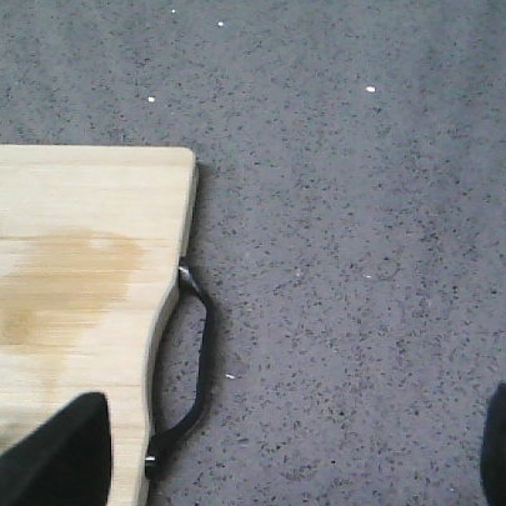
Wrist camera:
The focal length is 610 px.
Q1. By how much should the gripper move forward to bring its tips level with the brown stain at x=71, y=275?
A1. Roughly 19.5 centimeters.

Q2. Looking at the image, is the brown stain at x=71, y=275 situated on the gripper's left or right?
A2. Left.

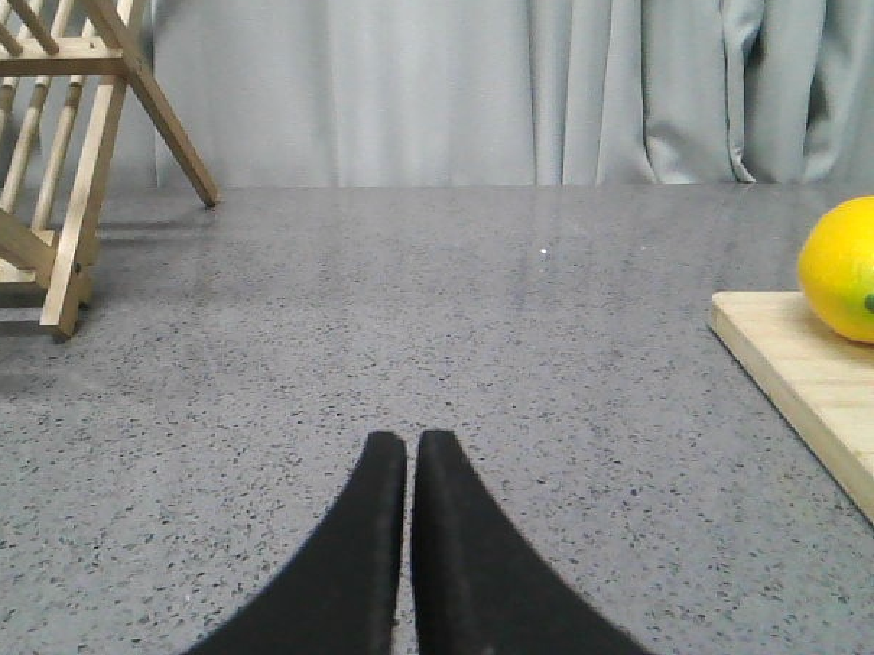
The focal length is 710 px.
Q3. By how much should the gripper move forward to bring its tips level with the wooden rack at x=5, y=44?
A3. Roughly 35.6 centimeters.

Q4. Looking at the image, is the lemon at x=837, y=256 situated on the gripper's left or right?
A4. Right.

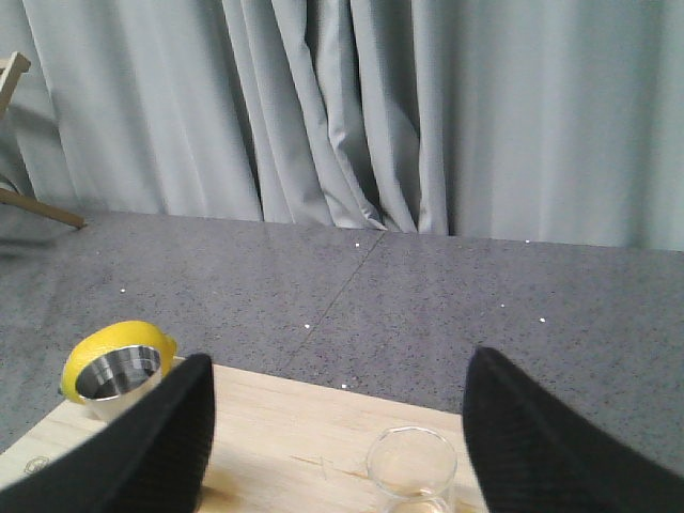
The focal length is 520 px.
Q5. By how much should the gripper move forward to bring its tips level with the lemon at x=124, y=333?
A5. Roughly 28.0 centimeters.

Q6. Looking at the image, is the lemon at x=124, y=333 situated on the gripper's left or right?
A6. Left.

